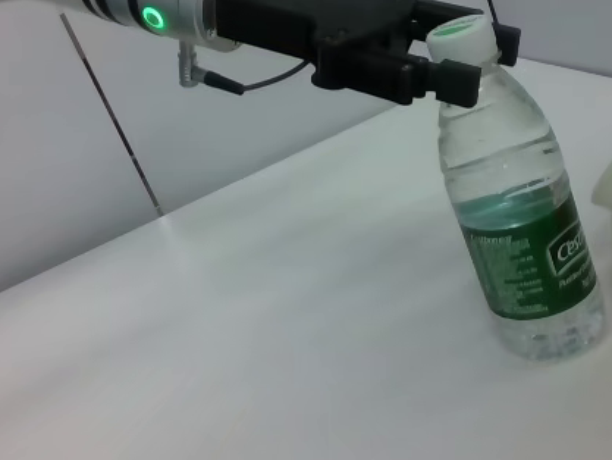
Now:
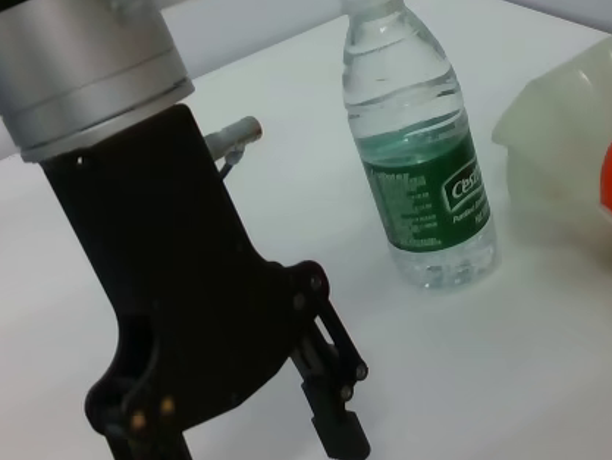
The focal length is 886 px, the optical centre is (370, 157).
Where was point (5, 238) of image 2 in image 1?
[98, 328]
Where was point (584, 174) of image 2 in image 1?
out of view
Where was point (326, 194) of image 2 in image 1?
[418, 269]
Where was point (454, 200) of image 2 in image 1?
[559, 263]
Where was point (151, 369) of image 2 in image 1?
moved
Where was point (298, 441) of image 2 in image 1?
out of view
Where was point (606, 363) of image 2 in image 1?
out of view
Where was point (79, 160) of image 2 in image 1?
moved
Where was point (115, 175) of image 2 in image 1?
moved
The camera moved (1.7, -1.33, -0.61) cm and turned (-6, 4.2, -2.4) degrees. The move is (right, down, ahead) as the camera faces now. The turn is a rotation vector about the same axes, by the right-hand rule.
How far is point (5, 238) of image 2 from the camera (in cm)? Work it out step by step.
Same point in image 1: (98, 328)
Lens distortion: small
With the camera's turn undone = (98, 328) rotated by (6, -4.2, 2.4) degrees = (24, 223)
Shift in x = 24 - 5 = 19 px
Pixels from centre = 24 - 370 = -346 px
Depth = (focal length × move right - pixels from centre × move ahead) / shift = (886 × 1.7 - (-346) × (-0.61)) / 19 = (1506.2 - 211.06) / 19 = 1295.14 / 19 = 68.2 cm
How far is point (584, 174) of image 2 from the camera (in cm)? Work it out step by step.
Same point in image 1: out of view, so can't triangulate
Depth ≈ 51.6 cm
